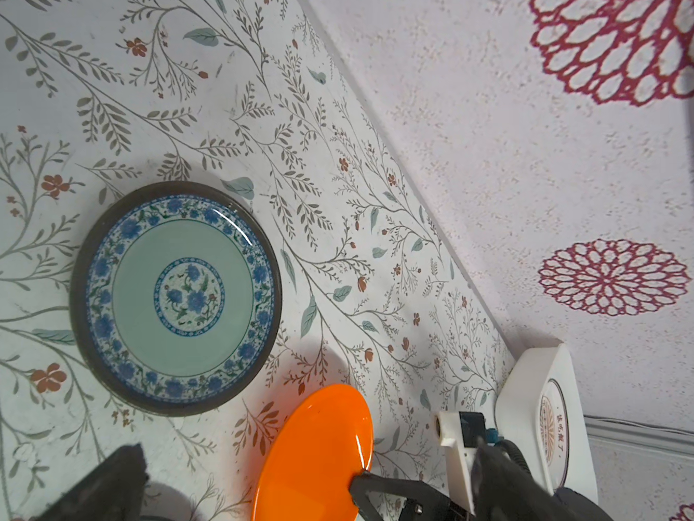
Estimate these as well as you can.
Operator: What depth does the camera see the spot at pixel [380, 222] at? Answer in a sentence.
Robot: The depth of the spot at pixel [380, 222] is 436 mm.
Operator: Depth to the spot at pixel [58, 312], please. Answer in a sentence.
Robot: From where the picture was taken, the spot at pixel [58, 312] is about 187 mm away.
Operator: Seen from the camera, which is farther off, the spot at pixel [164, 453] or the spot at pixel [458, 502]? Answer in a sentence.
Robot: Seen from the camera, of the spot at pixel [164, 453] and the spot at pixel [458, 502] the further one is the spot at pixel [458, 502].
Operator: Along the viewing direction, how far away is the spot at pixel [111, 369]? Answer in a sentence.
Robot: The scene depth at the spot at pixel [111, 369] is 194 mm.
